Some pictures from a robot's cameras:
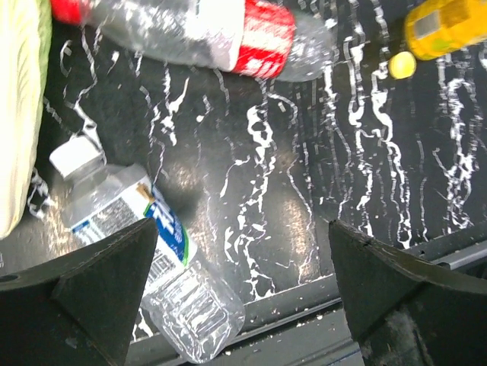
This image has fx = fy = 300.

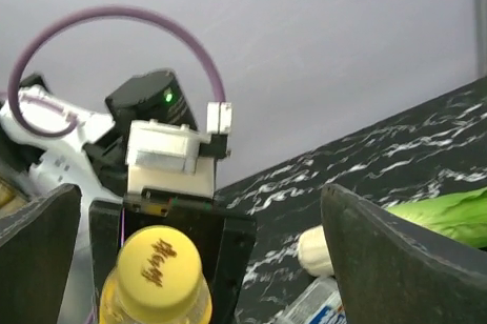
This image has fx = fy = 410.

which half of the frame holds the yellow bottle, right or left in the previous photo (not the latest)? Right.
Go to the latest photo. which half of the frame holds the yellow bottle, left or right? Left.
